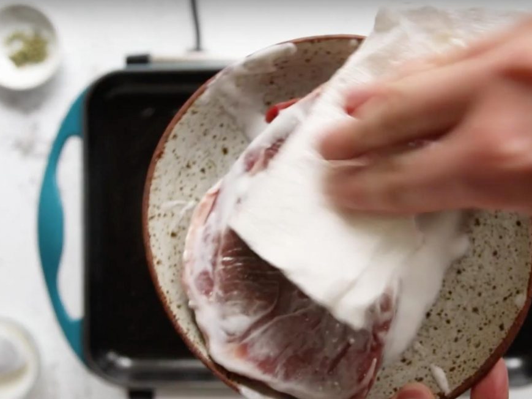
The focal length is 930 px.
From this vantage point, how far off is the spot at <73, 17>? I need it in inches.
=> 29.7
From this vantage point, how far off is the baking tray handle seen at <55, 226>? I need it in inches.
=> 27.9
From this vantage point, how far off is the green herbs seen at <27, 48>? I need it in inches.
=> 29.6
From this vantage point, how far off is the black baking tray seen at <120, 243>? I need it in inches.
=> 28.0
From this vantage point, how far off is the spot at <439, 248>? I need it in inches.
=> 22.1
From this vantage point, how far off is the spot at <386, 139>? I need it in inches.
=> 18.4
